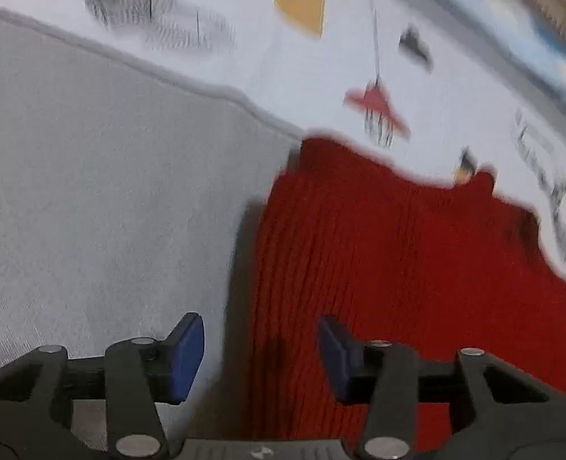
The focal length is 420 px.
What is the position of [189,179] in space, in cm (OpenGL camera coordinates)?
(-5.4, 2.9, -24.0)

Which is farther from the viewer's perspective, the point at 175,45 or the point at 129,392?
the point at 175,45

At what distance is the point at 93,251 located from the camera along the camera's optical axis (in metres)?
0.198

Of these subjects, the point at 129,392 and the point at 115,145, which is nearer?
the point at 129,392

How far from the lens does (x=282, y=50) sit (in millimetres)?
323

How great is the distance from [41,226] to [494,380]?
0.200 m

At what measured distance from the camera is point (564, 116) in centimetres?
72.8

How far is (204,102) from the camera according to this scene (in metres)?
0.264

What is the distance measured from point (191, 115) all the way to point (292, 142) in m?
0.074

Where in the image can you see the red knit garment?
(419, 284)

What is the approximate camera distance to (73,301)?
0.184 m

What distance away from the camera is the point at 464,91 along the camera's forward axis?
48.0 cm

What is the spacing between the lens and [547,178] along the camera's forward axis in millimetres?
539

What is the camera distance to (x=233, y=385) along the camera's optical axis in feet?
0.674

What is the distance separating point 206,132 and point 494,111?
0.433 meters

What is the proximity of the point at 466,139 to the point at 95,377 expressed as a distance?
449 millimetres

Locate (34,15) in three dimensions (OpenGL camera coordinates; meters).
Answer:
(-0.163, 0.142, -0.219)

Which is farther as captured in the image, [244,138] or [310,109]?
[310,109]
